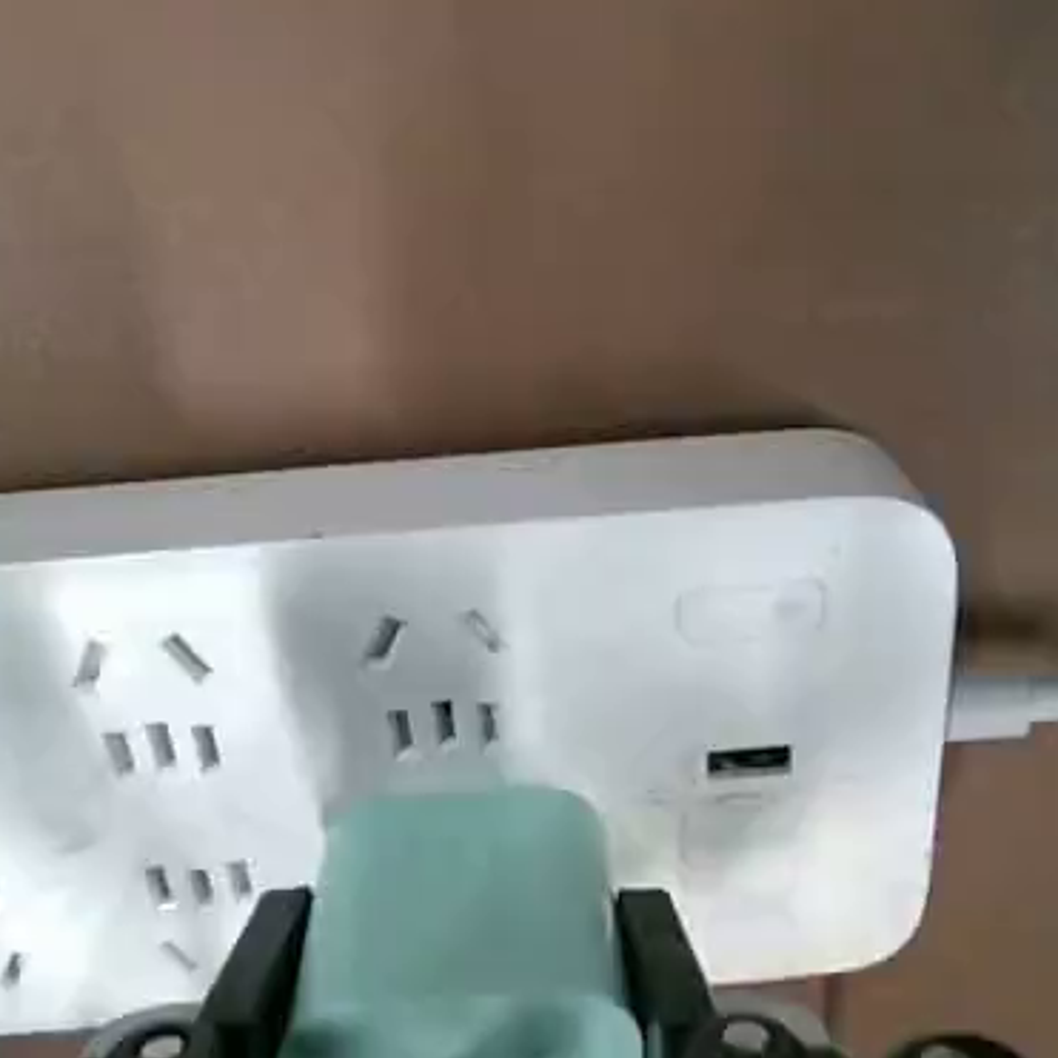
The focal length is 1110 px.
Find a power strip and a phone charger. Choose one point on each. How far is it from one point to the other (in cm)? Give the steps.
Power strip: pixel (280, 628), depth ≈ 15.1 cm
Phone charger: pixel (460, 996), depth ≈ 12.5 cm
Gap across the image ≈ 4.8 cm
Depth gap = 15.1 - 12.5 = 2.6 cm
Distance = sqrt(gap across the image^2 + depth gap^2) = sqrt(4.8^2 + 2.6^2) = 5.5 cm
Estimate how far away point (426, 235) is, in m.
0.156
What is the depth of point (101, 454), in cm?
16.7
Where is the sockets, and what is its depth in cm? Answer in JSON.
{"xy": [183, 748], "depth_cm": 15.9}
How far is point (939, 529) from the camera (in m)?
0.149
